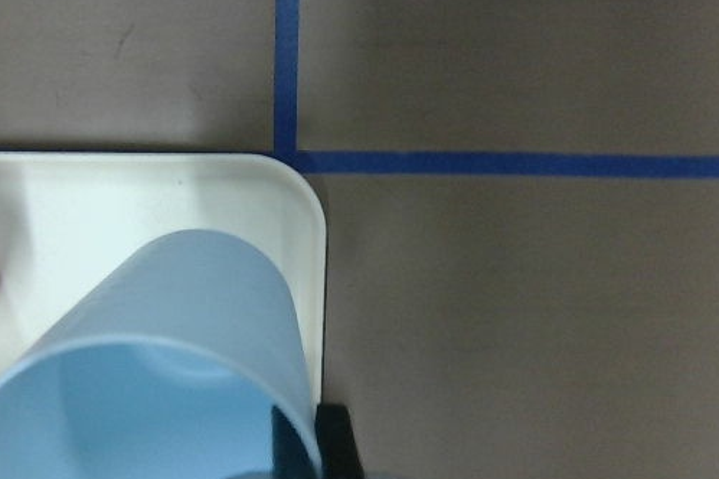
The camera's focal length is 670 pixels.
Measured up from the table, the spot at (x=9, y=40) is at 0.000 m.
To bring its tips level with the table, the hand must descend 0.152 m.
